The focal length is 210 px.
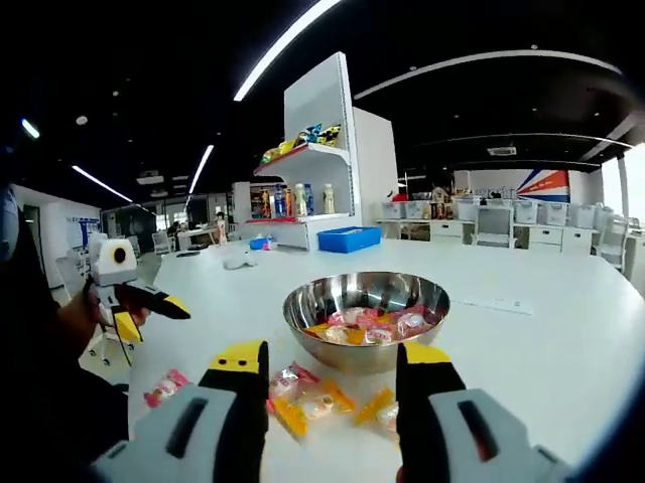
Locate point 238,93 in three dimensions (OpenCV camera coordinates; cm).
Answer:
(-119.6, -191.4, 202.7)

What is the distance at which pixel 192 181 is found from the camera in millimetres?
5597

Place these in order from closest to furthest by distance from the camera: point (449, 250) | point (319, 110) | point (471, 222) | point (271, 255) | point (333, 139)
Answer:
point (449, 250) → point (271, 255) → point (333, 139) → point (319, 110) → point (471, 222)

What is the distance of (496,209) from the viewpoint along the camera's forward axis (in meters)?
1.636

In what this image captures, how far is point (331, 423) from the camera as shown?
152 mm

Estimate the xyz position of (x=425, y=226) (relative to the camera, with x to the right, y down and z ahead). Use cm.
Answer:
(122.4, -20.3, 258.4)

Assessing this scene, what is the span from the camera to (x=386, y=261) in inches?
28.94

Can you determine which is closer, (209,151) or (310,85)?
(310,85)

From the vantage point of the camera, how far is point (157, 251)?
415.0 cm

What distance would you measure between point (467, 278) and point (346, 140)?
101.0 centimetres

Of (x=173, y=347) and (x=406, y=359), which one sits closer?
(x=406, y=359)

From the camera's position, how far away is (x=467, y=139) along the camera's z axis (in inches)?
153.32

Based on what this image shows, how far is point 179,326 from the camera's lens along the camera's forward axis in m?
0.329

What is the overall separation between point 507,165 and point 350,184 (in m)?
7.149

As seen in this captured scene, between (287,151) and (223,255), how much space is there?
695mm

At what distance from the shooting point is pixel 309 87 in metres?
1.299

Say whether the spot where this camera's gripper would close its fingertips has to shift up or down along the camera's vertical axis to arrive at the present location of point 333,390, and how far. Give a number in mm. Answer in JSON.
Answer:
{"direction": "down", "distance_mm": 102}

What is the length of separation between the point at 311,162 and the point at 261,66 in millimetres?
1569

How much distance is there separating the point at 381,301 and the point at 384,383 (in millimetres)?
130

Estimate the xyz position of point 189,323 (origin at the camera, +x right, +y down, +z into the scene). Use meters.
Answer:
(-0.295, 0.169, 0.346)

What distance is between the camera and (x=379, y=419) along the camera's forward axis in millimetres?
139

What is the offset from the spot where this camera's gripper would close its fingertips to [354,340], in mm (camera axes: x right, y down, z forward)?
(16, 64, 111)

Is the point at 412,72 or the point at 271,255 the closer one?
the point at 271,255

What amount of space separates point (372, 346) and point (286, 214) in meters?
1.163

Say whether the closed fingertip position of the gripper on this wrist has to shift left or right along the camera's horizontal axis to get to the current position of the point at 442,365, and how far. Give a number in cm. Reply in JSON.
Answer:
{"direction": "right", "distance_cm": 3.7}

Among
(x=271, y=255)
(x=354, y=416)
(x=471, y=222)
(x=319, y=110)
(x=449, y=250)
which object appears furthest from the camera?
(x=471, y=222)

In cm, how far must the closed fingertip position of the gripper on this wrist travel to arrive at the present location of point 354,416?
12.0
